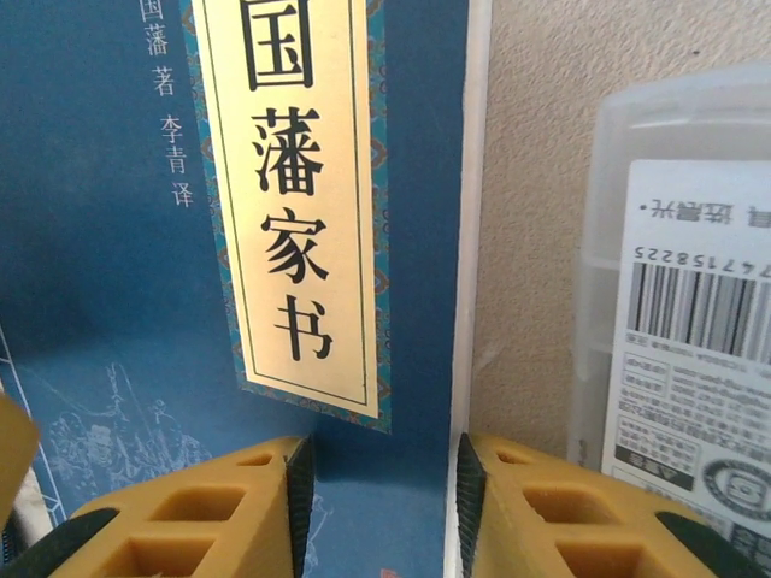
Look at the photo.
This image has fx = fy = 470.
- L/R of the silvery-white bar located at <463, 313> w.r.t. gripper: right
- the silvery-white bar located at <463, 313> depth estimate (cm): 7.5
